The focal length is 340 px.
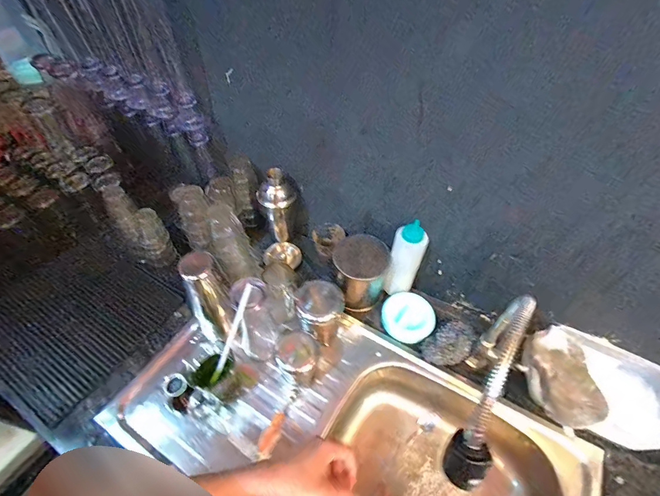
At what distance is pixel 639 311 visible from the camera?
526mm

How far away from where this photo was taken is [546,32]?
0.426 m

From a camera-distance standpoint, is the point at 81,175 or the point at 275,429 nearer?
the point at 275,429

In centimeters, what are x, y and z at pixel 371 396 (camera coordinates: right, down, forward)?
(8.7, 30.7, 69.8)

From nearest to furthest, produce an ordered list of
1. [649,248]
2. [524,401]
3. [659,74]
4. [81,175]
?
[659,74]
[649,248]
[524,401]
[81,175]

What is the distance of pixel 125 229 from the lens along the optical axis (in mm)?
681

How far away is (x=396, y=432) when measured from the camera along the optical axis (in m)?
0.678

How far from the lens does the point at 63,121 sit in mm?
827

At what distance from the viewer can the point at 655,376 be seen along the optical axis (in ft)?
1.859

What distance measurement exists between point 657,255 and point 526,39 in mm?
347

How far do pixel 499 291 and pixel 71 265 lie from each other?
2.885 ft

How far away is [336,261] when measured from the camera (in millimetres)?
681

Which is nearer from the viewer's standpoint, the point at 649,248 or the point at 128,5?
the point at 649,248

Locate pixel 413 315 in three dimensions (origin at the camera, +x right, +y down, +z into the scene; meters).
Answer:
(0.168, 0.136, 0.682)

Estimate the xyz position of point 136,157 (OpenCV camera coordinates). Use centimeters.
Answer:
(-54.6, -25.4, 95.1)

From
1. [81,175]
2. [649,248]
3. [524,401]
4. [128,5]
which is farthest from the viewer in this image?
[81,175]

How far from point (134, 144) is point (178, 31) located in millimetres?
446

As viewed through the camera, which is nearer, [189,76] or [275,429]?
[275,429]

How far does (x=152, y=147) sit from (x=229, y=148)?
0.276m

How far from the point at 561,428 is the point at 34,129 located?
1.335 meters

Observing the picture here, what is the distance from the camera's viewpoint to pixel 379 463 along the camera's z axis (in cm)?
65.2

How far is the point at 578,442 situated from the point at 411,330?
12.42 inches

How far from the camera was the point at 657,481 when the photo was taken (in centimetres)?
53.0
